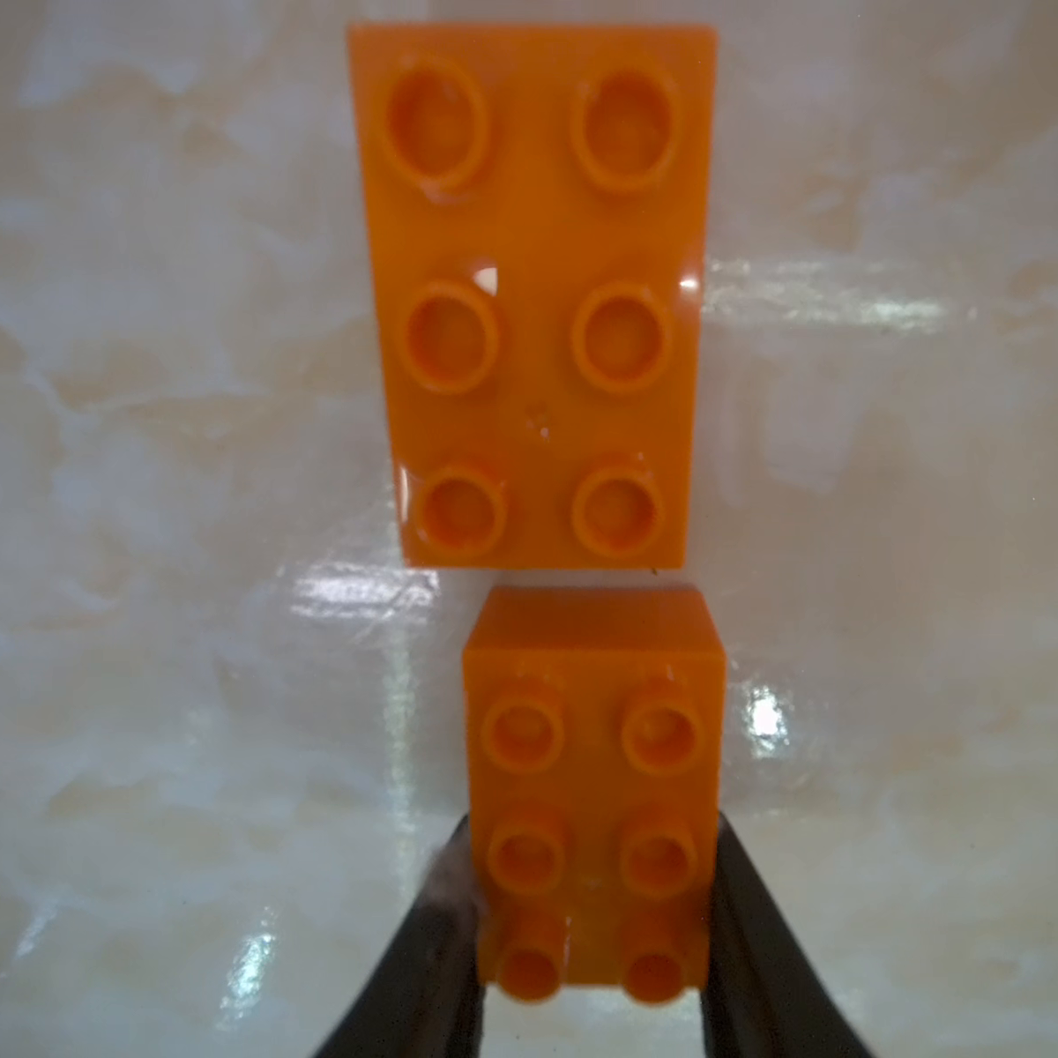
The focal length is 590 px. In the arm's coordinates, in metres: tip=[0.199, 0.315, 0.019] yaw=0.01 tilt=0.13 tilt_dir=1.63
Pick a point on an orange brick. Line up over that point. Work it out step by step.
Orange brick: pixel (560, 865)
Going straight down, the gripper lands at: (580, 859)
Gap right in the image: about -0.003 m
Gap up in the image: about 0.019 m
Image right, in the arm's axes = (cos(yaw), sin(yaw)) = (cos(0.01), sin(0.01)) = (1.000, 0.010)
Image up, in the arm's axes = (-sin(yaw), cos(yaw)) = (-0.010, 1.000)
Move = gap right * image right + gap up * image up = -0.003 * (1.000, 0.010) + 0.019 * (-0.010, 1.000) = (-0.003, 0.019) m
Target = tip + move = (0.199, 0.315) + (-0.003, 0.019) = (0.196, 0.334) m
Distance to move = sqrt((-0.003)^2 + 0.019^2) = 0.019 m
Already lined up (within 0.02 m)? 0.019 < 0.02, so yes
